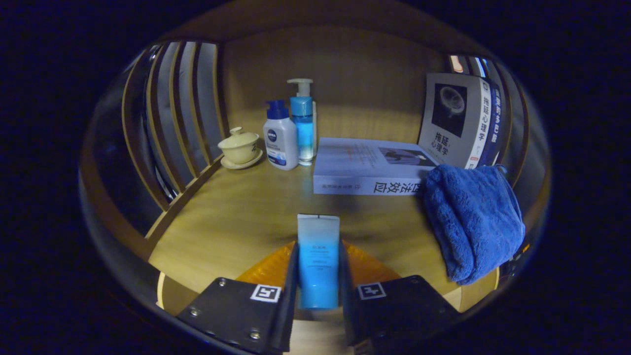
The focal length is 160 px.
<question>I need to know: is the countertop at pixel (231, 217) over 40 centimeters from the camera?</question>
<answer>No.</answer>
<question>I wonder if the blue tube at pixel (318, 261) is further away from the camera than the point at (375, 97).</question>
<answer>No.</answer>
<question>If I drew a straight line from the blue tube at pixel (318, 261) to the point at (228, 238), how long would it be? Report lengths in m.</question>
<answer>Approximately 0.121 meters.</answer>
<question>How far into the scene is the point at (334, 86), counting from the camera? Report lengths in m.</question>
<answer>Approximately 0.268 meters.</answer>
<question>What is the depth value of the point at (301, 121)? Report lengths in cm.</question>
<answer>Approximately 24.7 centimeters.</answer>
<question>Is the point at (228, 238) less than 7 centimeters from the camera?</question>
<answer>No.</answer>
